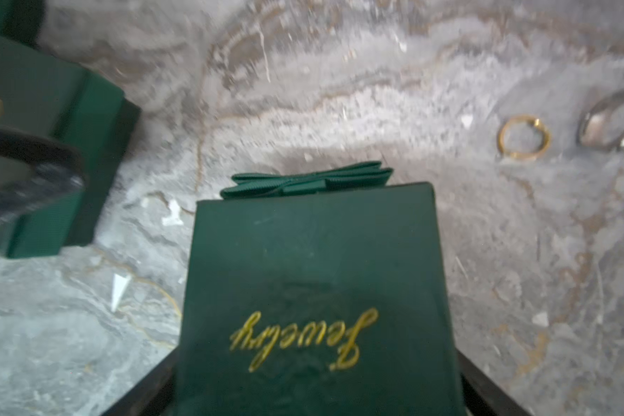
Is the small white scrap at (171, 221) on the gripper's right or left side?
left
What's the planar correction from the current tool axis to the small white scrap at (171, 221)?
left 3.2 in / up 0.9 in
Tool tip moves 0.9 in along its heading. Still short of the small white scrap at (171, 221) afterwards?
yes
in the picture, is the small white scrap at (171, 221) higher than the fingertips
yes
